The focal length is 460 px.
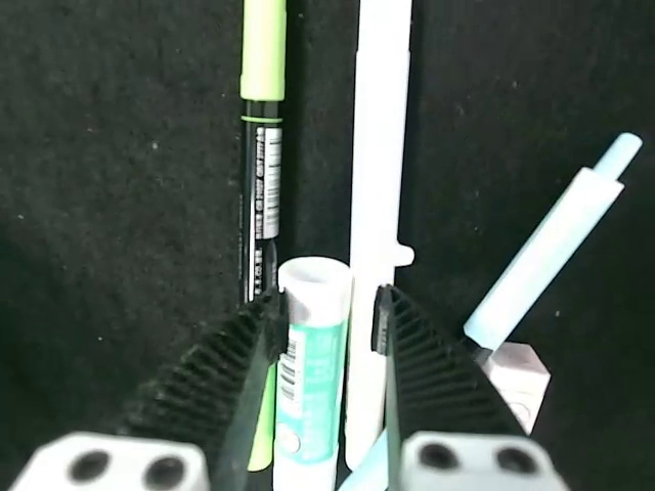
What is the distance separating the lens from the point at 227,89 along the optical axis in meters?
0.12

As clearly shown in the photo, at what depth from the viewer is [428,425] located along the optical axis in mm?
85

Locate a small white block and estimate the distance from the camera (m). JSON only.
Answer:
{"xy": [517, 372], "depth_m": 0.125}

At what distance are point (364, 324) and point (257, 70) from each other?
7.3cm

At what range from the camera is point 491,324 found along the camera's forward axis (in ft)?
0.41

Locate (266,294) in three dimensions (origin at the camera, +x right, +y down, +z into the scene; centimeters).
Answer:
(-1.9, 1.3, 12.7)

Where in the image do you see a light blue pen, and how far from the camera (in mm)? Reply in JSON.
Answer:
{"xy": [554, 256], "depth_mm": 117}

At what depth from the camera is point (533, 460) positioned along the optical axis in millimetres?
74

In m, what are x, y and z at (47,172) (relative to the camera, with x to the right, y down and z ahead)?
(-0.077, -0.020, 0.124)

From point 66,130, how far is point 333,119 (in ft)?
0.23

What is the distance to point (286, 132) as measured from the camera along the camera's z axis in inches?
4.71

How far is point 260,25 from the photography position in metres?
0.11

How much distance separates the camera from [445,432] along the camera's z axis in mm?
84

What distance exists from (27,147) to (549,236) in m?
0.14

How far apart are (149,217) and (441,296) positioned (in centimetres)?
8.5

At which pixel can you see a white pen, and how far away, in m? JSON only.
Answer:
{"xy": [379, 183], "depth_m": 0.117}

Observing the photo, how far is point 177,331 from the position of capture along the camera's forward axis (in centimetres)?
14.1
